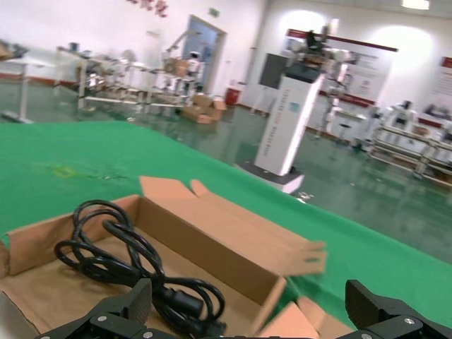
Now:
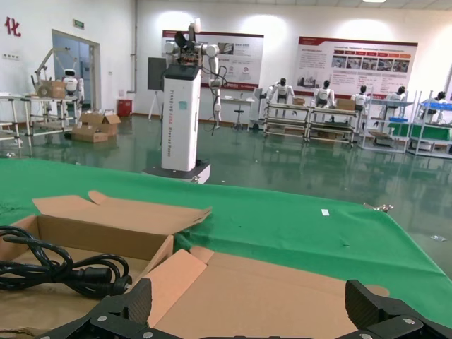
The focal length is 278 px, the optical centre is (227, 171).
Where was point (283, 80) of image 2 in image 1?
[407, 103]
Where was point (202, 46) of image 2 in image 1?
[331, 50]
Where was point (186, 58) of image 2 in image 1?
[311, 59]
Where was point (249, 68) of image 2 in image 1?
[370, 83]
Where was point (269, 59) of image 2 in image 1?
[397, 77]
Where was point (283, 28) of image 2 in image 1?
[427, 45]
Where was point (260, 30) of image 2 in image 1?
[396, 43]
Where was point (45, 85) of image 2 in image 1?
[172, 63]
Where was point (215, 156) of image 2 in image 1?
[306, 166]
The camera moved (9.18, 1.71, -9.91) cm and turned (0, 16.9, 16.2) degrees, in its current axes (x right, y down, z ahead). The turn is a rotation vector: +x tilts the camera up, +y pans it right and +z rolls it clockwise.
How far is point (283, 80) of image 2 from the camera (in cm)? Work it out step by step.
Match in image 1: (407, 103)
Lens distortion: small
With the camera's turn undone = (407, 103) rotated by (0, -16.9, -16.2) degrees = (286, 80)
Shift in x = 286 − 283 = 3 px, too small to triangulate
Depth by eye ≈ 611.2 cm
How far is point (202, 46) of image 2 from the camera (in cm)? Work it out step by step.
Match in image 1: (331, 50)
Lens distortion: small
With the camera's turn undone = (331, 50) rotated by (0, -16.9, -16.2) degrees = (210, 44)
Shift in x = 210 − 202 = 8 px, too small to triangulate
Depth by eye ≈ 256.3 cm
